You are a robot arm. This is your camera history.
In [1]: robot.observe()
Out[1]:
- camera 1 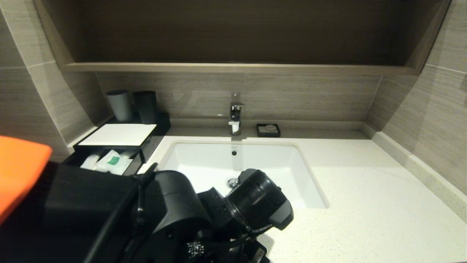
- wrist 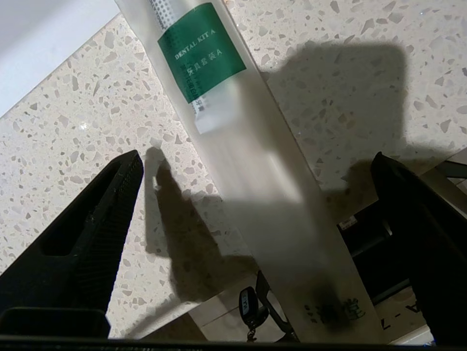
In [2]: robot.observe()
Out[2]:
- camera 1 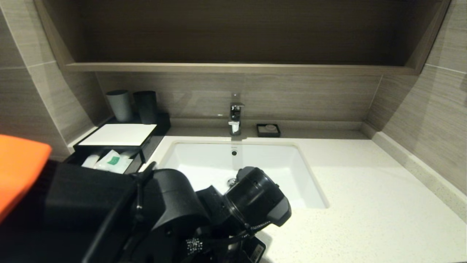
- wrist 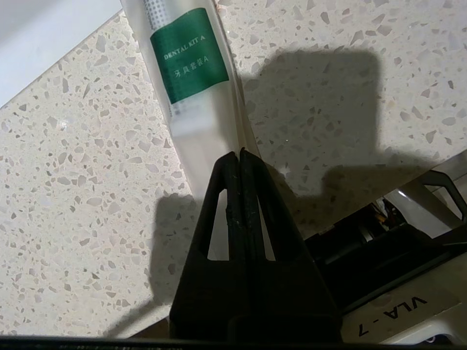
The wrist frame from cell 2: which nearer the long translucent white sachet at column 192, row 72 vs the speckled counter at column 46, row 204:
the long translucent white sachet
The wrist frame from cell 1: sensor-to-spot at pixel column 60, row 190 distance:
151 mm
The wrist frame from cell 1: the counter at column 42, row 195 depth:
153 mm
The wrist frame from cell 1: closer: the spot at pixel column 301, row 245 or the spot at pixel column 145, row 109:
the spot at pixel column 301, row 245
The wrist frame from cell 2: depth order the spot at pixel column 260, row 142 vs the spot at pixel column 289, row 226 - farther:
the spot at pixel column 260, row 142
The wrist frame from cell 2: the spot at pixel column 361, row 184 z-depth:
136 mm
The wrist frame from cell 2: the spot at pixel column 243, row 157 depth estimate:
119 mm
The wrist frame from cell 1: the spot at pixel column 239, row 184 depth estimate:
126 mm
